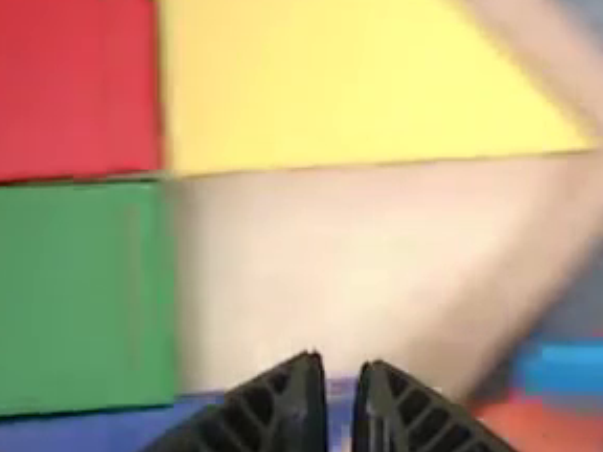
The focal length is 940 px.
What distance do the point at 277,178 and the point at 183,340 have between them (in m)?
0.03

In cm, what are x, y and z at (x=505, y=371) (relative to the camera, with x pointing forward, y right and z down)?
(16.5, 3.6, 2.6)

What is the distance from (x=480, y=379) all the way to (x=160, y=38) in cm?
7.9

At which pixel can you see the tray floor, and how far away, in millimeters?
(356,260), 160 millimeters

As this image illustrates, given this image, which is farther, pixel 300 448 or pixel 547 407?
pixel 547 407

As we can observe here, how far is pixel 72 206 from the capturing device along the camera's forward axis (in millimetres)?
151

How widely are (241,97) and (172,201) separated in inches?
0.86

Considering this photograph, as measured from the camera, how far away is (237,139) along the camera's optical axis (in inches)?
5.93

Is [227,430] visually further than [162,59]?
No

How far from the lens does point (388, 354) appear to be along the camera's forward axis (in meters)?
0.16

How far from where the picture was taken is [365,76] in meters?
0.15

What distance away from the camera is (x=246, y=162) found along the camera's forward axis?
5.96 inches

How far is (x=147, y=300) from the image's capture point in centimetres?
15.2

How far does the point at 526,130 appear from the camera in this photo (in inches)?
6.02

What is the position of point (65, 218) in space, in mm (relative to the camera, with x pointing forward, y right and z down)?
(151, -36, -1)

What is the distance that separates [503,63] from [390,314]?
0.05 m

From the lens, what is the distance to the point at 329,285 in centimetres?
16.1
